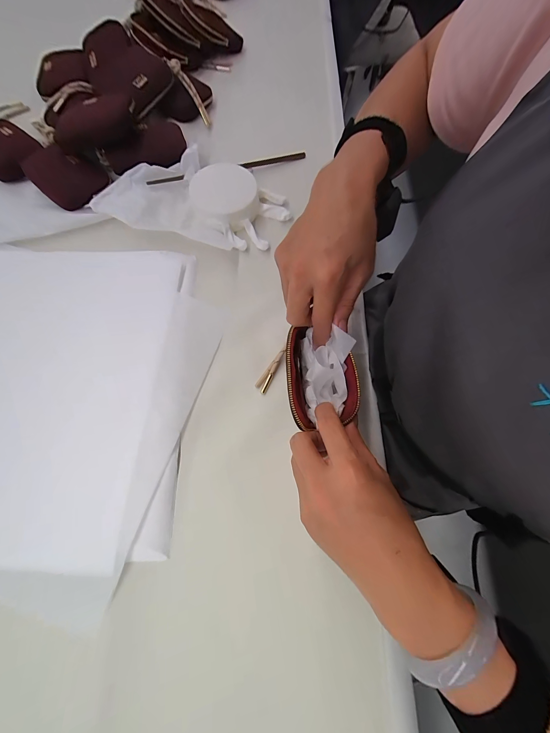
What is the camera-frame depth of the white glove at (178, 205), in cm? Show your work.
Edge pixels: (117, 179), (290, 219)
True size parallel to the image plane: about 25.1 cm
Size in pixels = sqrt((290 - 117)^2 + (219 - 179)^2) = 178 px
Focal length: about 270 px
Distance = focal length * true size / size in pixels = 270 * 25.1 / 178 = 38.1 cm
